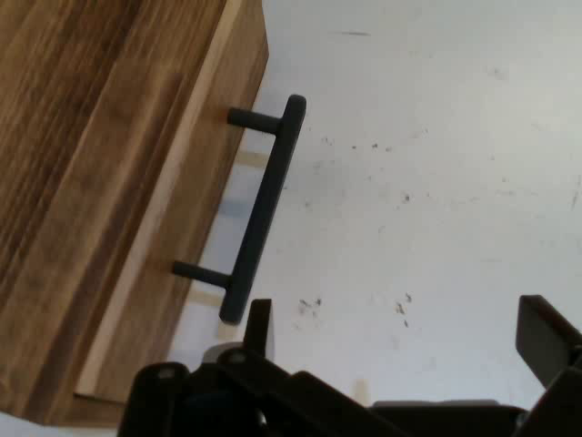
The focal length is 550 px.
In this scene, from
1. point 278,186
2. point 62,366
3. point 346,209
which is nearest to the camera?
point 62,366

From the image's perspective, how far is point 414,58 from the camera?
1.674 feet

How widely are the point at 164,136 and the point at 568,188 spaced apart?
1.064 feet

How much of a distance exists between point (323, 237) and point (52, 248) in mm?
213

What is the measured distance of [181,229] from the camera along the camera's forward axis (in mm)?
386

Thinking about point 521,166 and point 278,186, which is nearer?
point 278,186

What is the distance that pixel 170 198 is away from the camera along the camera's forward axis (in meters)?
0.35

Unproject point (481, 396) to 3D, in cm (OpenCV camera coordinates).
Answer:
(13.6, 12.8, 39.8)

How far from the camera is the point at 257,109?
0.50 metres

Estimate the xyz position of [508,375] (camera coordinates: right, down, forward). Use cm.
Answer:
(15.7, 11.4, 40.2)

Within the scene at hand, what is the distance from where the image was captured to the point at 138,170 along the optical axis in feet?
1.10

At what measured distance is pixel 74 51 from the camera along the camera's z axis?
36.3 cm

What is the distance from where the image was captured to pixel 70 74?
35.7 centimetres

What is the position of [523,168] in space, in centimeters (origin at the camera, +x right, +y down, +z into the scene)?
(19.3, -4.1, 46.1)

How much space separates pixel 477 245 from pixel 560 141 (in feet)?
0.39

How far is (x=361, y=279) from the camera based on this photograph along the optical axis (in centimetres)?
43.7

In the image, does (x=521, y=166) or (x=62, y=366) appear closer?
(x=62, y=366)

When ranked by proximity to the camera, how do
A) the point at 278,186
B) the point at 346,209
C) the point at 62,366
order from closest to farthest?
the point at 62,366, the point at 278,186, the point at 346,209

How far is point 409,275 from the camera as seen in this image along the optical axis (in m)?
0.43

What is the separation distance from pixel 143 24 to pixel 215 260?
0.19 metres

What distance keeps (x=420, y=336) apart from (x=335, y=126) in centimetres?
19.6

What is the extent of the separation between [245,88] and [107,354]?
24.1cm

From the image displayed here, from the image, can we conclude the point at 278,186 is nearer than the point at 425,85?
Yes
